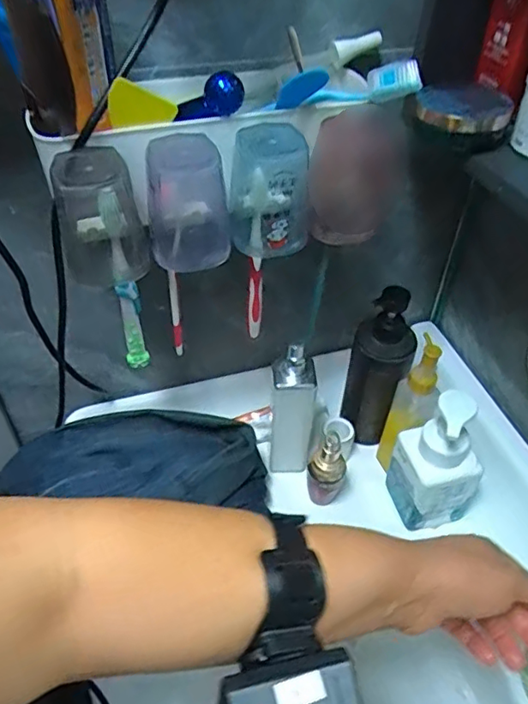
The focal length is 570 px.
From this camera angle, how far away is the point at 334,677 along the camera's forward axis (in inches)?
11.26

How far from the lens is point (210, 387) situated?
0.701 metres

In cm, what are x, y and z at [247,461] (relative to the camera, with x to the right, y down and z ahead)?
(-1.7, 11.1, 57.2)

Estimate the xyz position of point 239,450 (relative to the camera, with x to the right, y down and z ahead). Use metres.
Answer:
(-0.025, 0.099, 0.568)

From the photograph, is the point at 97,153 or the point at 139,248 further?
the point at 139,248

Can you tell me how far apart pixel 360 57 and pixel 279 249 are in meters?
0.186

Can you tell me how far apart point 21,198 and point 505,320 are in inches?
20.31

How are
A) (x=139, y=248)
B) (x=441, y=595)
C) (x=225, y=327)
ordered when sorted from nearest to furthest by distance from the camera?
1. (x=441, y=595)
2. (x=139, y=248)
3. (x=225, y=327)

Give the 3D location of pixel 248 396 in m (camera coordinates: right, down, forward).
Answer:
(-0.020, 0.055, 0.706)

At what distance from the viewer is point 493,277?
64.7cm

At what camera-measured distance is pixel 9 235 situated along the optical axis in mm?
528

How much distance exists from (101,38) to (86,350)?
33.5cm

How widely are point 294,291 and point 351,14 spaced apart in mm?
288

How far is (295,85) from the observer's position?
0.400 m

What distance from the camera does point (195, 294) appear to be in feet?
1.986

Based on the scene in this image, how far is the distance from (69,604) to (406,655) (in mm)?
446

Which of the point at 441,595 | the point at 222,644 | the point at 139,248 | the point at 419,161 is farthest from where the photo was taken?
the point at 419,161

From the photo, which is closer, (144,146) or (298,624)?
(298,624)

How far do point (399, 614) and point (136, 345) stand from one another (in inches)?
12.32

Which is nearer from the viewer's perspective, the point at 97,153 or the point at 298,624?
the point at 298,624

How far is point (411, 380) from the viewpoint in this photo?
0.568 metres

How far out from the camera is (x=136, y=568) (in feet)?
0.875

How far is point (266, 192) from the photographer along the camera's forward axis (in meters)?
0.430
